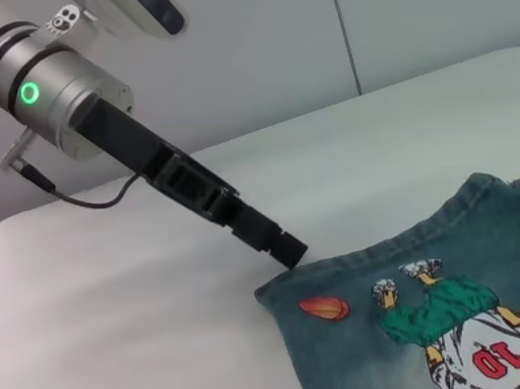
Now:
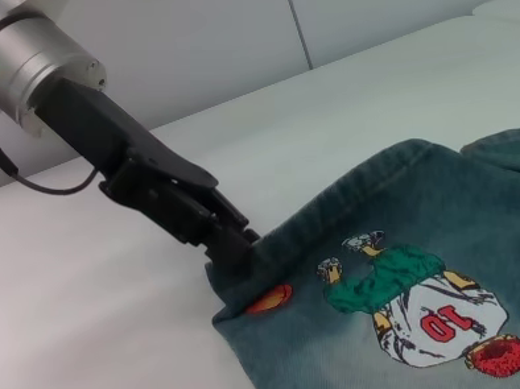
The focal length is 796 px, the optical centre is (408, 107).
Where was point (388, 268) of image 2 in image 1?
[443, 298]
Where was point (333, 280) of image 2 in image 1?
[388, 305]
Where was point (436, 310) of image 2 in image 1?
[488, 346]
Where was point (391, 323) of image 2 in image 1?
[443, 357]
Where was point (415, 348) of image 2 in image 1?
[466, 383]
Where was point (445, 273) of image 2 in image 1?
[499, 309]
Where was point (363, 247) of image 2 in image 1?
[420, 273]
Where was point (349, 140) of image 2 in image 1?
[400, 167]
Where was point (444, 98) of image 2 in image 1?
[494, 129]
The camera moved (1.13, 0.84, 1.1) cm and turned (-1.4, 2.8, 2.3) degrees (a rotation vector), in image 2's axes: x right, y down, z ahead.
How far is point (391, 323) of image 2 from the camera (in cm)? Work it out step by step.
In image 1: (443, 357)
Lens distortion: small
With the camera's turn undone = (443, 357) rotated by (1.4, -2.8, -2.3) degrees = (414, 335)
Parallax in x = 414 - 391 = 23 px
Pixels from centre = 414 - 408 = 6 px
Depth = (focal length * move right - pixels from centre * move ahead) / parallax = (796 * 1.13 - 6 * 1.1) / 23 = (899.48 - 6.6) / 23 = 892.88 / 23 = 38.8 cm
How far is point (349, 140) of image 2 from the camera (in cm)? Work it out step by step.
In image 1: (400, 167)
Lens distortion: small
With the camera's turn undone = (400, 167) rotated by (1.4, -2.8, -2.3) degrees = (363, 149)
Parallax in x = 363 - 349 = 14 px
Pixels from centre = 363 - 408 = -45 px
Depth = (focal length * move right - pixels from centre * move ahead) / parallax = (796 * 1.13 - (-45) * 1.1) / 14 = (899.48 - (-49.5)) / 14 = 948.98 / 14 = 67.8 cm
